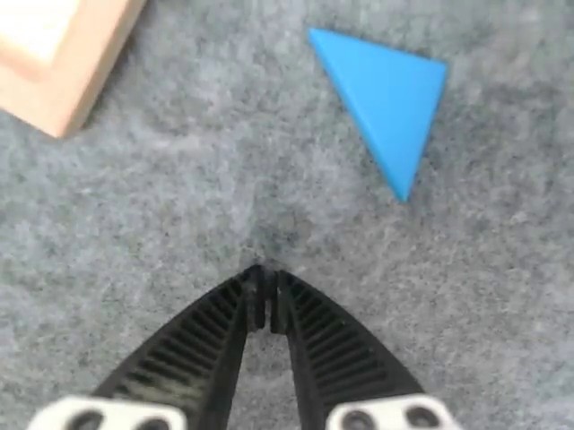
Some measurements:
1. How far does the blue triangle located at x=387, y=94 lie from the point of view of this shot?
9.7cm.
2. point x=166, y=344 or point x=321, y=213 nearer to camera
Point x=166, y=344.
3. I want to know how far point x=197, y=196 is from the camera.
11.0cm.
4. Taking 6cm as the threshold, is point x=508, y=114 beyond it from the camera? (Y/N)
Y.
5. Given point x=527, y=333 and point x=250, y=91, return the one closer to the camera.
Point x=250, y=91.
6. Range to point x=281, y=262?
11.7cm.
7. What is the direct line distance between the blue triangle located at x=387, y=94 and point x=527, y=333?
9.1cm.
